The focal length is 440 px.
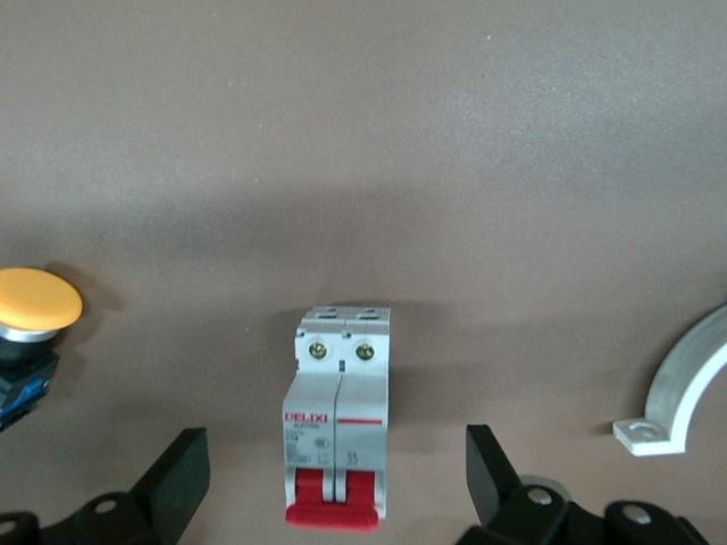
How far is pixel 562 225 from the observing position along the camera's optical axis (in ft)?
0.63

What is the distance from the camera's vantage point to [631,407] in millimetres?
207

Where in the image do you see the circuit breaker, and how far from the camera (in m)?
[336, 439], 0.149 m

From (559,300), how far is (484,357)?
0.04m

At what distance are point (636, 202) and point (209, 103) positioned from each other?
7.45 inches

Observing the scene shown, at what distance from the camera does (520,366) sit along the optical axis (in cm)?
20.7

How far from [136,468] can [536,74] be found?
274 mm

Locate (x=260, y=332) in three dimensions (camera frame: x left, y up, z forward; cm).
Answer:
(5.1, -2.8, 21.2)

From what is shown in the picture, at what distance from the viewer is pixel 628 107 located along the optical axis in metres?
0.18

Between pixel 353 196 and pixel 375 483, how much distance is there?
0.12m

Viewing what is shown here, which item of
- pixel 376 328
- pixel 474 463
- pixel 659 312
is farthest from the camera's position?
pixel 659 312

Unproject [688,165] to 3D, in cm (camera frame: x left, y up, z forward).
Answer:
(-13.5, 4.6, 18.3)

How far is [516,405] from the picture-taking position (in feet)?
0.69

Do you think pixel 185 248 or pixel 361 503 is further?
pixel 185 248

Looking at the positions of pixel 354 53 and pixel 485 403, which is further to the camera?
pixel 485 403

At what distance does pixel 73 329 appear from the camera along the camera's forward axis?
0.22 meters

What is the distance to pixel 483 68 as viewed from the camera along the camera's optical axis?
0.18 m

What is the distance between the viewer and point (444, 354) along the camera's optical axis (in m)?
0.21
